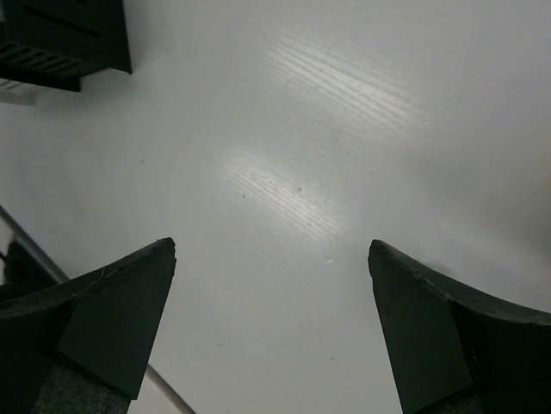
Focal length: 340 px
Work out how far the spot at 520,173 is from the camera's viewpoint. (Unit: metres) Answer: 0.246 metres
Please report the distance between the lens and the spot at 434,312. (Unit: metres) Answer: 0.084 metres
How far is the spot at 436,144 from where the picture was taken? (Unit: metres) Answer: 0.269 metres
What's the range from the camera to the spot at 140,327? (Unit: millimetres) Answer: 116 millimetres
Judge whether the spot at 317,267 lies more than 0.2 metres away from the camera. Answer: yes
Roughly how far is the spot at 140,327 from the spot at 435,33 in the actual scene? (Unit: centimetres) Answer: 28.2 centimetres
